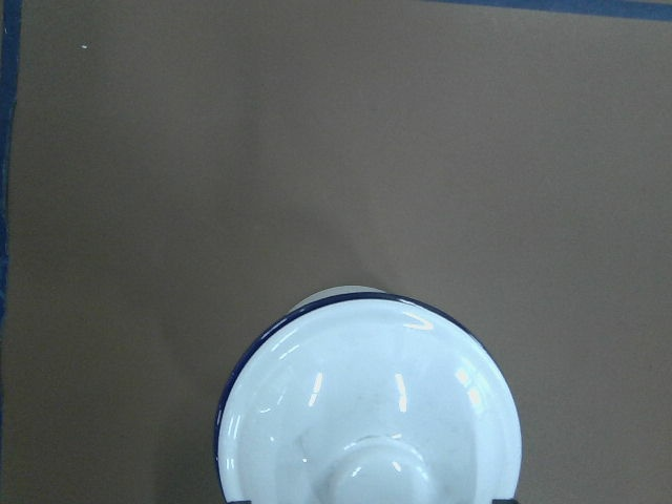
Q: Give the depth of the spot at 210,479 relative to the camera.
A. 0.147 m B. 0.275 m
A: B.
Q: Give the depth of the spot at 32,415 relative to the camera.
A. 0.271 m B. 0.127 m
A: A.
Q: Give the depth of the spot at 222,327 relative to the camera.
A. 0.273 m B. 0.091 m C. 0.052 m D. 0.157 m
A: A.
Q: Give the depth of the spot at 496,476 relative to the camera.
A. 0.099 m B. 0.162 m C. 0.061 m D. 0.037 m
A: B.
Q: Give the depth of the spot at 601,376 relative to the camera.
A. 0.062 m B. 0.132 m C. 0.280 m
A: C.
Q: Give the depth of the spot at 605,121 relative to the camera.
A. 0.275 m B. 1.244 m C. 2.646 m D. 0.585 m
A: A.
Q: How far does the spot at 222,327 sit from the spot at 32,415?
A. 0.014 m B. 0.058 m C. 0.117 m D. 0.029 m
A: C.
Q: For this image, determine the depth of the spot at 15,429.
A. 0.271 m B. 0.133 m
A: A.
